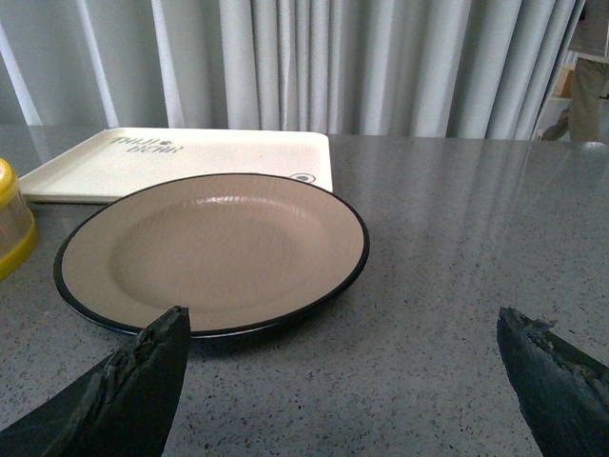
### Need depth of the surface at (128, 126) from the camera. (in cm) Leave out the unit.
70.7

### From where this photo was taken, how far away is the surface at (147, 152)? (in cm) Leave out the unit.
59.5

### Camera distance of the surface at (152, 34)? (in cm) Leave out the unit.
64.4

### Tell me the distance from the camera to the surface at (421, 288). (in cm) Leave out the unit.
31.2

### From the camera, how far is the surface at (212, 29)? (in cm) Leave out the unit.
63.7

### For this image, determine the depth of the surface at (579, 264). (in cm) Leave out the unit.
34.7

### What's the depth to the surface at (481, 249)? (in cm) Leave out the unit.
36.5

